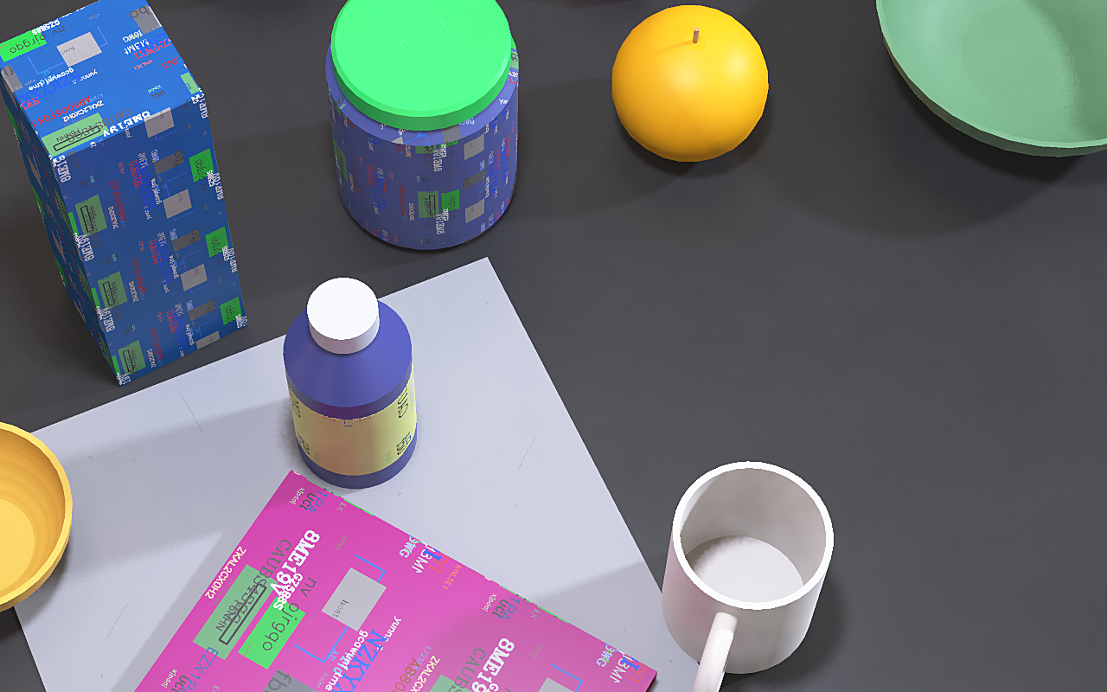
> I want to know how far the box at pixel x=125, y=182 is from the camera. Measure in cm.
roughly 98.1 cm
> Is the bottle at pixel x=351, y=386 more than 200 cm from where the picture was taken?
no
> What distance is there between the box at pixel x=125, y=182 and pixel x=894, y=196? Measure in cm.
roughly 40.0 cm
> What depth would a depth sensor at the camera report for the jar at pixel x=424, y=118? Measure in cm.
roughly 105.4 cm
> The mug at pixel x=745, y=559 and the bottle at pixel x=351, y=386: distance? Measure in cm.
roughly 20.2 cm
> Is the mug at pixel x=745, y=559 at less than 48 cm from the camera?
no
